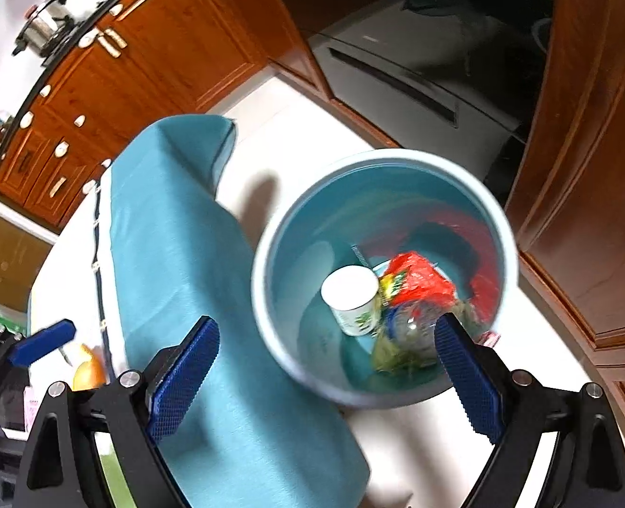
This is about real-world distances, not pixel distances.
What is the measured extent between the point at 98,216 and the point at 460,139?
0.583 meters

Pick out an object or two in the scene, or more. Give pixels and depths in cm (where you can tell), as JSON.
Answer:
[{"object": "clear plastic bottle", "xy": [406, 328]}, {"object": "red wrapper", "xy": [418, 278], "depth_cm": 36.9}, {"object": "teal cloth", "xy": [179, 238], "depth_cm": 26.5}, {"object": "white paper cup", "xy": [352, 295], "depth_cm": 35.9}]

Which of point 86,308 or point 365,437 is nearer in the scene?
point 86,308

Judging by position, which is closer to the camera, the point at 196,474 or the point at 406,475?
the point at 196,474

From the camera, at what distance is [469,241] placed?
0.280 meters

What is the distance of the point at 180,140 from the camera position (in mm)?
429

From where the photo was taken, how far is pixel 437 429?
1.683 ft

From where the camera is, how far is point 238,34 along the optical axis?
2.916ft

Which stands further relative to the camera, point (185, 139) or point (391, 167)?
point (185, 139)

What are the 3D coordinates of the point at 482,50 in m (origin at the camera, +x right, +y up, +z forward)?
(0.175, 0.210, 0.207)

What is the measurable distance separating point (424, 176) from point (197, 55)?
1.084m

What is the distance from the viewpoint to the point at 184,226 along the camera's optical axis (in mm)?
280

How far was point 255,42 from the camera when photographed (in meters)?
0.924

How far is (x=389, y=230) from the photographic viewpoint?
384mm

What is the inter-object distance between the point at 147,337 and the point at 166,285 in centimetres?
5.5

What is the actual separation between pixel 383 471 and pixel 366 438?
10.0 cm

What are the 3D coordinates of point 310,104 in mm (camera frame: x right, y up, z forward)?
(-13, 553, 982)

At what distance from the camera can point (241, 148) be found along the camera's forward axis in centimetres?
103.4
